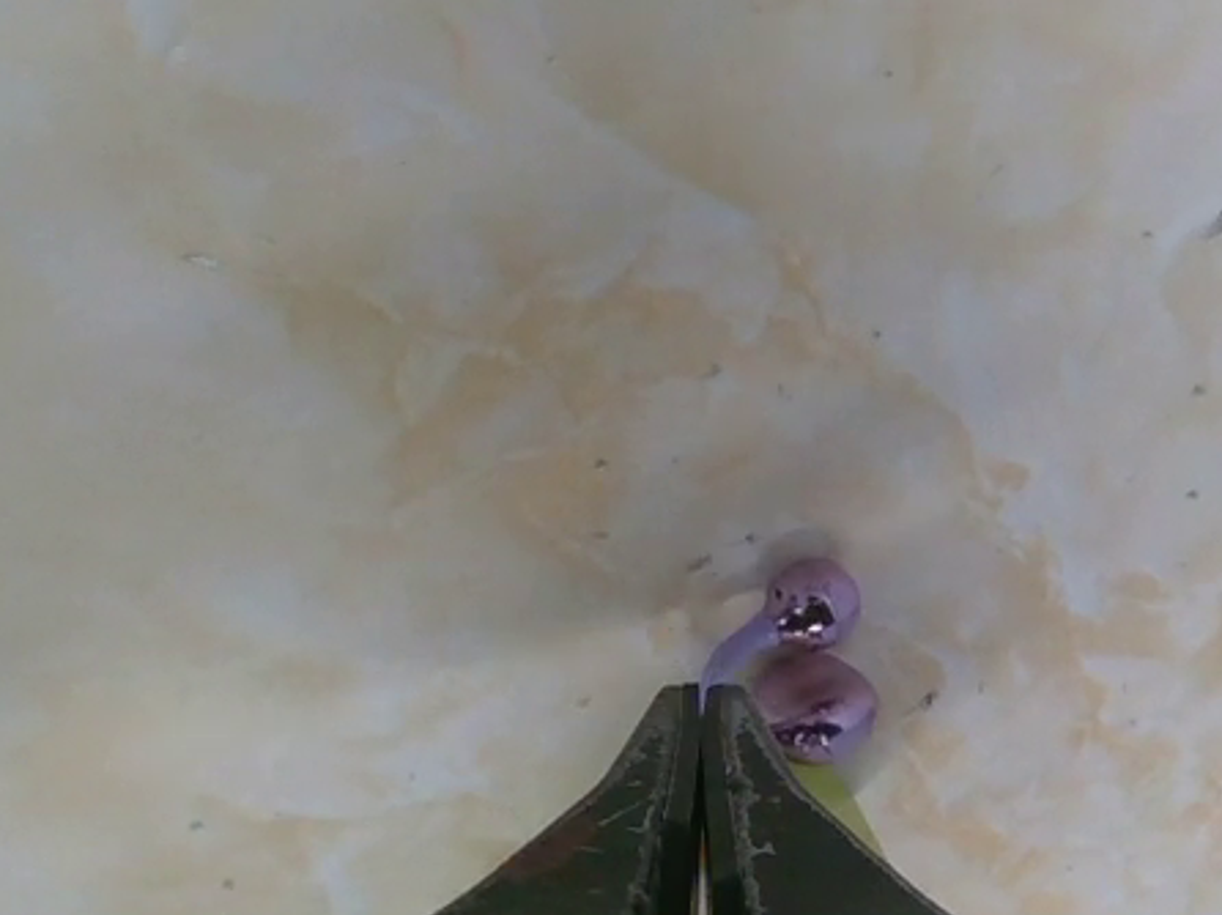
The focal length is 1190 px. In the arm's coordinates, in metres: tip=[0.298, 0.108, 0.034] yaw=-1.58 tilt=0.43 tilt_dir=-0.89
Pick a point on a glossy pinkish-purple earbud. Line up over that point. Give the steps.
Glossy pinkish-purple earbud: at (817, 702)
Going straight down, the gripper lands at: (656, 617)
Error right in the picture ~ 0.024 m
Error up in the picture ~ -0.018 m
Picture right, in the arm's axes = (cos(yaw), sin(yaw)) = (cos(-1.58), sin(-1.58)) = (-0.009, -1.000)
Picture up, in the arm's axes = (-sin(yaw), cos(yaw)) = (1.000, -0.009)
Move = error right * picture right + error up * picture up = 0.024 * (-0.009, -1.000) + (-0.018) * (1.000, -0.009) = (-0.018, -0.024) m
New position = tip + move = (0.298, 0.108) + (-0.018, -0.024) = (0.280, 0.084) m
Length of the move = sqrt((-0.018)**2 + (-0.024)**2) = 0.030 m
Lined up before moving (within 0.02 m)? 0.030 >= 0.02, so no
